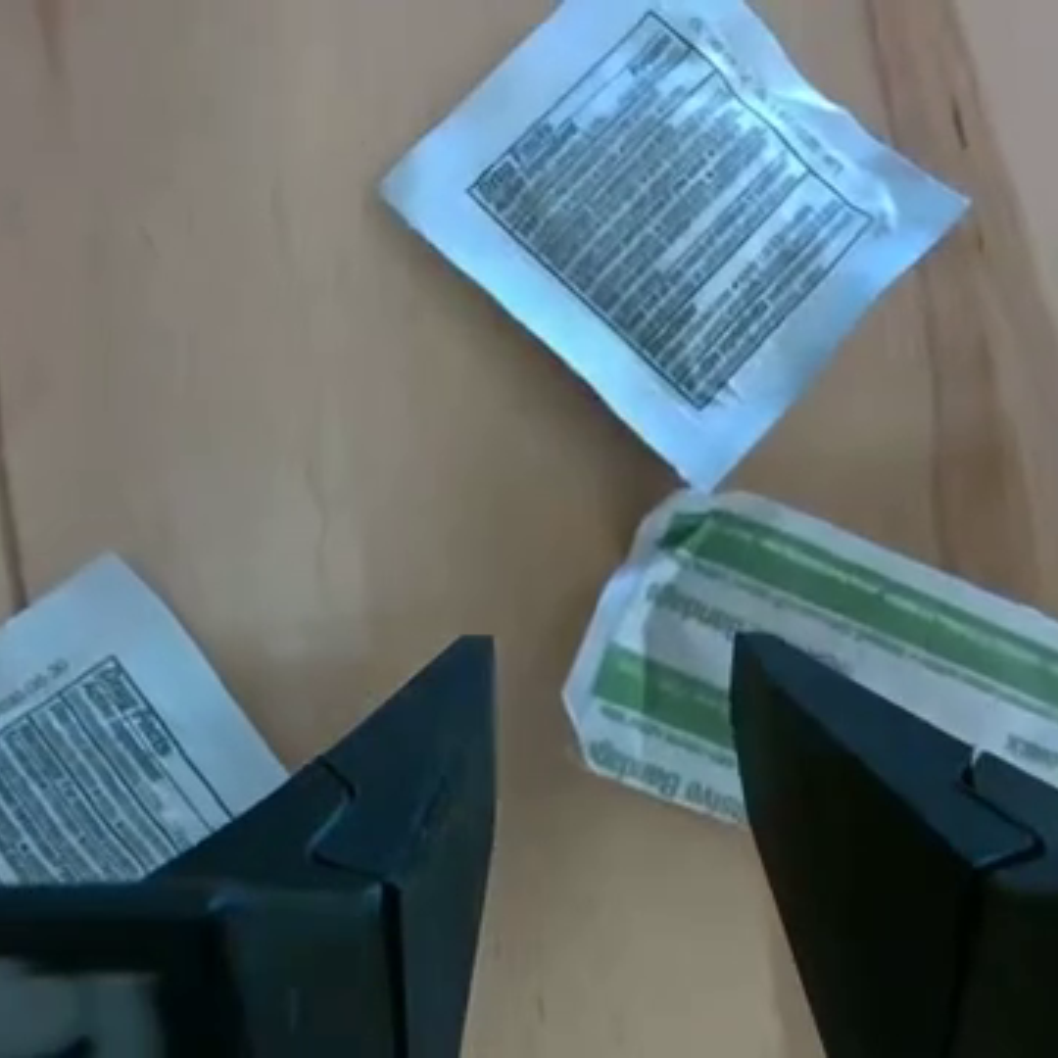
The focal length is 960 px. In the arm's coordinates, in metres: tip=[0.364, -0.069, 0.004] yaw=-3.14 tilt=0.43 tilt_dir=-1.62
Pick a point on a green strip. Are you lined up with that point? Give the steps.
Green strip: at (721, 539)
Where the gripper would land: (626, 673)
Error right in the image ≈ 0.012 m
Error up in the image ≈ 0.017 m
Image right, in the arm's axes = (cos(yaw), sin(yaw)) = (cos(-3.14), sin(-3.14)) = (-1.000, -0.002)
Image up, in the arm's axes = (-sin(yaw), cos(yaw)) = (0.002, -1.000)
Move = error right × image right + error up × image up = 0.012 × (-1.000, -0.002) + 0.017 × (0.002, -1.000) = (-0.012, -0.017) m
New position = tip + move = (0.364, -0.069) + (-0.012, -0.017) = (0.352, -0.086) m
Distance to move = √((-0.012)² + (-0.017)²) = 0.021 m
Lined up (within 0.02 m)? 0.021 ≥ 0.02, so no
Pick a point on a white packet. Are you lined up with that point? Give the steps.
White packet: at (677, 210)
Where the gripper would land: (626, 673)
Error right in the image ≈ 0.006 m
Error up in the image ≈ 0.060 m
Image right, in the arm's axes = (cos(yaw), sin(yaw)) = (cos(-3.14), sin(-3.14)) = (-1.000, -0.002)
Image up, in the arm's axes = (-sin(yaw), cos(yaw)) = (0.002, -1.000)
Move = error right × image right + error up × image up = 0.006 × (-1.000, -0.002) + 0.060 × (0.002, -1.000) = (-0.006, -0.060) m
New position = tip + move = (0.364, -0.069) + (-0.006, -0.060) = (0.358, -0.129) m
Distance to move = √((-0.006)² + (-0.060)²) = 0.060 m
Lined up (within 0.02 m)? 0.060 ≥ 0.02, so no
